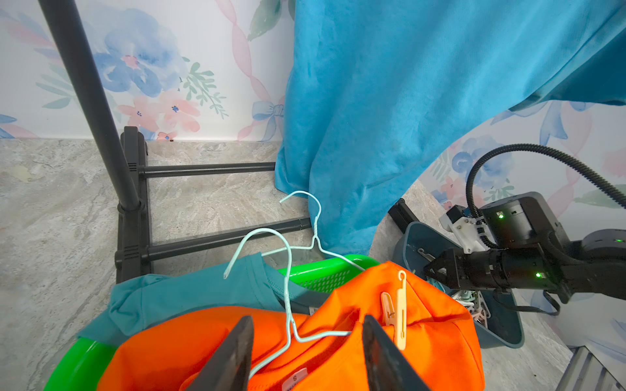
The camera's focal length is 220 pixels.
### Looking at this frame, how far are the fingertips from the white clothespin near 394,316 in cm?
approx. 20.0cm

